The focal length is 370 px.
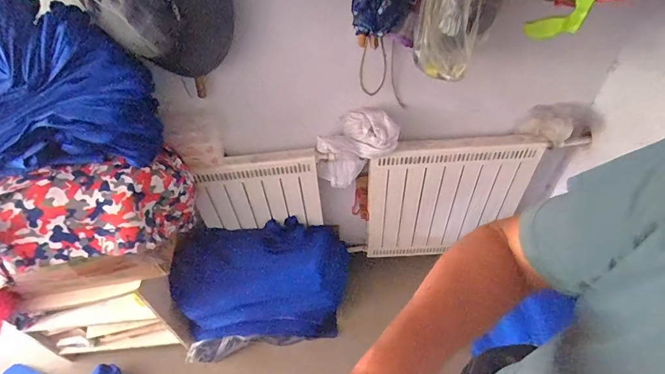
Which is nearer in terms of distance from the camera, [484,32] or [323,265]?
[484,32]

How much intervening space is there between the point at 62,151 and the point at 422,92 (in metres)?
0.970

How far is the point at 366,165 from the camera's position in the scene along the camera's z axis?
1.267 meters

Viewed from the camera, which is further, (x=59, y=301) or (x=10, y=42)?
(x=59, y=301)

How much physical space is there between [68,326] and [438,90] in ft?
4.877

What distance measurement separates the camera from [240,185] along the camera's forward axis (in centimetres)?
124.0

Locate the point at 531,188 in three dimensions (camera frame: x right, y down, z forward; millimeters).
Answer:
(738, 6, 1364)

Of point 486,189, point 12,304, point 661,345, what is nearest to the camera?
point 661,345

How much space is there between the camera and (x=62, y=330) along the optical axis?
1295 mm

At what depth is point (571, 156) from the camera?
1235mm

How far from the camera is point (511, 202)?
4.632ft

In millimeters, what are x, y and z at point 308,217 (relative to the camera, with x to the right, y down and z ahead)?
(-94, 119, 1413)

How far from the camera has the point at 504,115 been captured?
1.198 m

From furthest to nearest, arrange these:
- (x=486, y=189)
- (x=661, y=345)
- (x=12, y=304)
1. (x=486, y=189)
2. (x=12, y=304)
3. (x=661, y=345)

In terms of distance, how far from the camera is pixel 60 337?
4.369 feet

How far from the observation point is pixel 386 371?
264 millimetres

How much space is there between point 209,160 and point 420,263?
985 mm

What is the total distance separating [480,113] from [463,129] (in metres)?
0.084

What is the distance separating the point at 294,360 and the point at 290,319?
0.159 metres

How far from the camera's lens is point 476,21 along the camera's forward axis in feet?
2.584

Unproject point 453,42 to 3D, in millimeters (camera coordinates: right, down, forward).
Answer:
(261, -313, 792)

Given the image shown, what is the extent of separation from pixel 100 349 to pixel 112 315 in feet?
0.598

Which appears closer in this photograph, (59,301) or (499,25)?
(499,25)
